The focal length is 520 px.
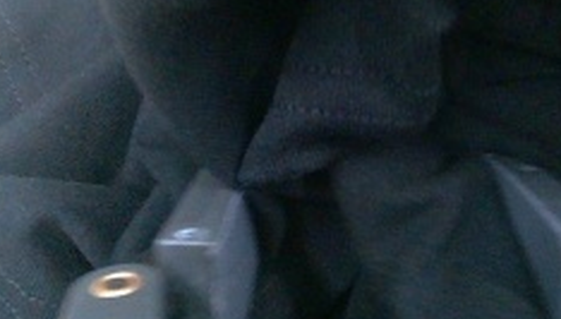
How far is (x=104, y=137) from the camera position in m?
0.103

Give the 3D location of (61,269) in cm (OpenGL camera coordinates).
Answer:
(-3.7, -1.9, -9.1)

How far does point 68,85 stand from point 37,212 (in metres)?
0.030

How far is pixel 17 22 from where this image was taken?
0.412ft

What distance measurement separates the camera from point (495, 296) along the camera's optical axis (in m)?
0.079

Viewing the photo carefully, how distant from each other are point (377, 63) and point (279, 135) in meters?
0.018

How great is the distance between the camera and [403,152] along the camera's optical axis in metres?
0.085

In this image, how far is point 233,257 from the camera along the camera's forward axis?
79 millimetres

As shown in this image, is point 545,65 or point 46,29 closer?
point 545,65

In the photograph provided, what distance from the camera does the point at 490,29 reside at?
0.083 m

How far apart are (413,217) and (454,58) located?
0.028m

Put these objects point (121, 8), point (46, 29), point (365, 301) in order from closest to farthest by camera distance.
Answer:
point (121, 8)
point (365, 301)
point (46, 29)

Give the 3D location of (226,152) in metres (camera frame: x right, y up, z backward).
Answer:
(-0.008, 0.001, -0.084)

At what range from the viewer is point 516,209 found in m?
0.085

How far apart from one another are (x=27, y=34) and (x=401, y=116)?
0.093m

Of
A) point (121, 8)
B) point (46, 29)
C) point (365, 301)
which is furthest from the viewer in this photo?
point (46, 29)

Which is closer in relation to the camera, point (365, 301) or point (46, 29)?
point (365, 301)

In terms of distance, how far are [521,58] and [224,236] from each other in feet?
0.188

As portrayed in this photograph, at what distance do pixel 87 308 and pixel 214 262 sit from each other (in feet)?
0.055

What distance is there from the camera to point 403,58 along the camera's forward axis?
7.5 centimetres

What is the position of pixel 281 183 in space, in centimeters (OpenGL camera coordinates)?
(0.0, -0.4, -8.7)

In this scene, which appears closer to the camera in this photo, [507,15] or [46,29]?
[507,15]

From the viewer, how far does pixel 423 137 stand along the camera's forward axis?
87 mm
